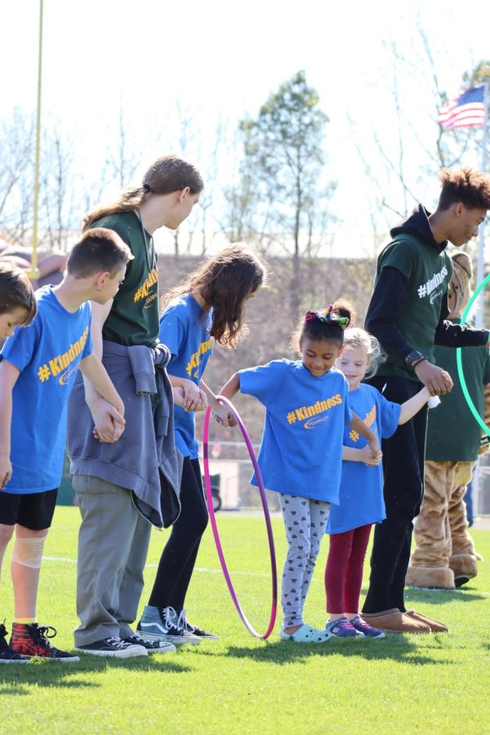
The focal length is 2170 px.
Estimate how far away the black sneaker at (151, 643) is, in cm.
932.9
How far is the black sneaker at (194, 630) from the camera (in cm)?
1036.3
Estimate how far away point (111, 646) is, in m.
8.841
